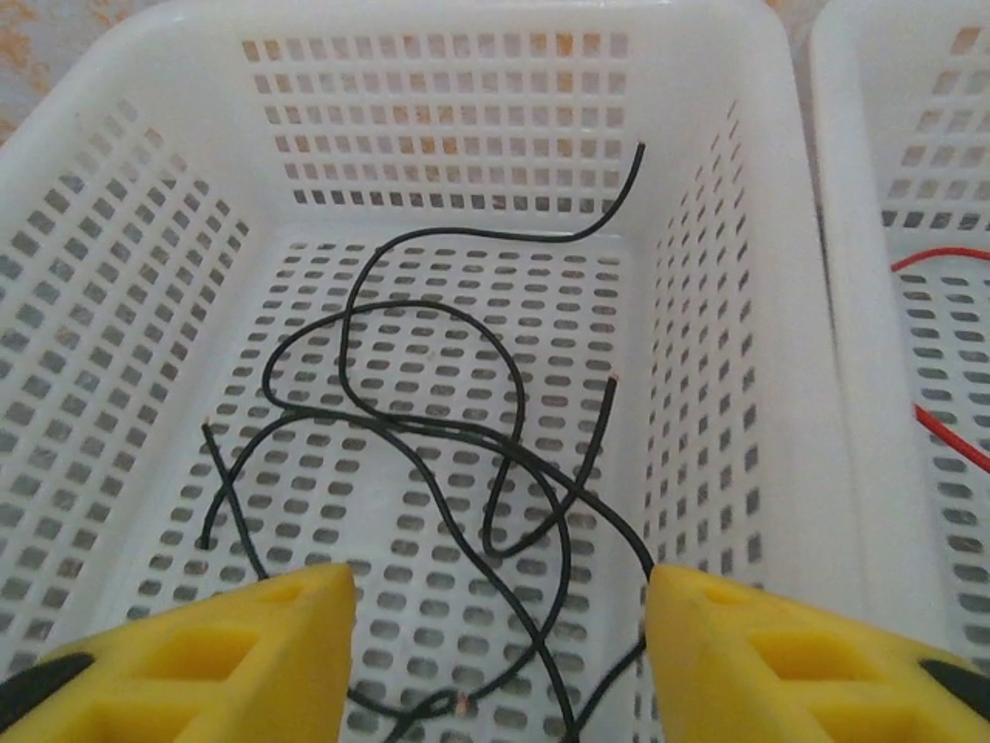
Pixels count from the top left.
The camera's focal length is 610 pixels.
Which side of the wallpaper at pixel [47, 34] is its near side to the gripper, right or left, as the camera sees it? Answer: right
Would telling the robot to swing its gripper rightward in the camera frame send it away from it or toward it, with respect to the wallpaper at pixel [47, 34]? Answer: away from it
